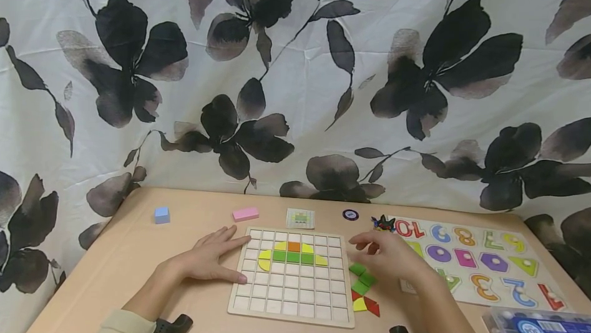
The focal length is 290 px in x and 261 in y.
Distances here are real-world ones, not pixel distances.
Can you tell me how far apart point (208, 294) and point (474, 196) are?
25.64 inches

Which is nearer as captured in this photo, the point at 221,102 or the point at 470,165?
the point at 221,102

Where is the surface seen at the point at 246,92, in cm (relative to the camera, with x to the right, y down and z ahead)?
(-10.4, -16.9, 60.8)

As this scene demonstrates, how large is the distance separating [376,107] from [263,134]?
0.781 feet

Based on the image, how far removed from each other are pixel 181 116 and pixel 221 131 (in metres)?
0.10

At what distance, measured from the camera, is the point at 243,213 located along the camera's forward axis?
27.53 inches

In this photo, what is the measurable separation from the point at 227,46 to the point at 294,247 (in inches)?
17.89

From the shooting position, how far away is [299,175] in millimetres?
736

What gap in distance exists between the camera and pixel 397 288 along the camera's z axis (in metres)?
0.57

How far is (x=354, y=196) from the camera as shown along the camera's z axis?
769 mm

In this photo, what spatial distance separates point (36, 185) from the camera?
1.377ft

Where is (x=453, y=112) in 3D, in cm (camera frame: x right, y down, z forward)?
(29.9, -11.4, 61.4)

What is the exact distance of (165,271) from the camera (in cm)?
46.2

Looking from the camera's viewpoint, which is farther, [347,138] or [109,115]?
[347,138]

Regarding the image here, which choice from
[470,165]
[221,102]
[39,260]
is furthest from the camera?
[470,165]

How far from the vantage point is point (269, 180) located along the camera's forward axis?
2.440 ft

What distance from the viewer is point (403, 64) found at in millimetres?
572

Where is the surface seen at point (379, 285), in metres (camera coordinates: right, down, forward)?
(0.161, 0.257, 0.570)

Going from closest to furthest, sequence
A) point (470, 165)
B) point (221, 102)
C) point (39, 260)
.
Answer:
1. point (39, 260)
2. point (221, 102)
3. point (470, 165)

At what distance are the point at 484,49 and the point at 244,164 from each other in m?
0.51

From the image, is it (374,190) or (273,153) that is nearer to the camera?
(273,153)

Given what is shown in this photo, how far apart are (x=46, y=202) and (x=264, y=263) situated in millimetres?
413

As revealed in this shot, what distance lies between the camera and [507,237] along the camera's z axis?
2.374 ft
